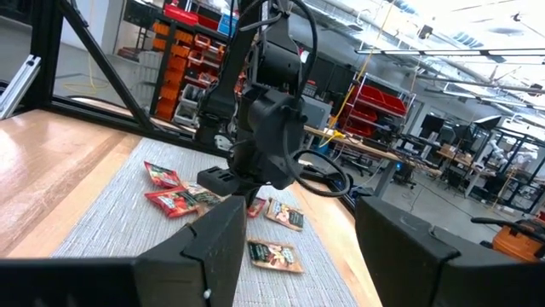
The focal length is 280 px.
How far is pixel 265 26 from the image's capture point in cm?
41.4

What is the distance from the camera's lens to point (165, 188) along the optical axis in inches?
18.61

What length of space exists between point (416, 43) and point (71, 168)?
18.474 ft

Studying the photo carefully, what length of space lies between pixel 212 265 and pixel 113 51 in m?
5.239

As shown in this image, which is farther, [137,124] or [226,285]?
[137,124]

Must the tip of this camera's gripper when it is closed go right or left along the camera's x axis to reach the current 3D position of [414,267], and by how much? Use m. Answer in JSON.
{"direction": "right", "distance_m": 0.024}

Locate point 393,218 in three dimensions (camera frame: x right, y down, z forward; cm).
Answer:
(3.5, 1.8, 7.9)

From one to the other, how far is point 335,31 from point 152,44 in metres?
3.537

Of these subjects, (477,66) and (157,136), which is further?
(477,66)

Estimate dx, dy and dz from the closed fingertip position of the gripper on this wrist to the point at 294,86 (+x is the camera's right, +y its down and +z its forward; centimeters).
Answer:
(1.9, -11.7, 28.4)

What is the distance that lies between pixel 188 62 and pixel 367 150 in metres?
1.862

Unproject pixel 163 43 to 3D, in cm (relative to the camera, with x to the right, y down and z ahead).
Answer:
(-96.7, -97.8, 240.3)

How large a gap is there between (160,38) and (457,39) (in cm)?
484.9

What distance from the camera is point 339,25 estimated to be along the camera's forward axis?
4.890 meters

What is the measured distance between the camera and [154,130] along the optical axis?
2.168ft

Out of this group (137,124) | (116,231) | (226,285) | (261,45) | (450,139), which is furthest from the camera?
(450,139)

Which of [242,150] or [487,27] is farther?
[487,27]

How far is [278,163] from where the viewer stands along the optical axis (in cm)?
38.0

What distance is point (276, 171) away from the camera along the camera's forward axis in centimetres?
41.2

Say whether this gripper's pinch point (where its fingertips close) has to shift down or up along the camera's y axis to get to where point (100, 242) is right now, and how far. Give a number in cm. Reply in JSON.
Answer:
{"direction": "down", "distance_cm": 8.1}

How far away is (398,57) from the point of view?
4.996m

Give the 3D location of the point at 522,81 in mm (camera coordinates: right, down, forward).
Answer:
(4322, -1282, 4727)

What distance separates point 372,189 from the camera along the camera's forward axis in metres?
3.281

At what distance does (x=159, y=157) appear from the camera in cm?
57.8

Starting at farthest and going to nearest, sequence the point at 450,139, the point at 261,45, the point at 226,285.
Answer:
the point at 450,139
the point at 261,45
the point at 226,285

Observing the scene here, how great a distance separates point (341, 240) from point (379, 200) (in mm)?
461

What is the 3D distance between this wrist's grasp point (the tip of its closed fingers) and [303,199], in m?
0.550
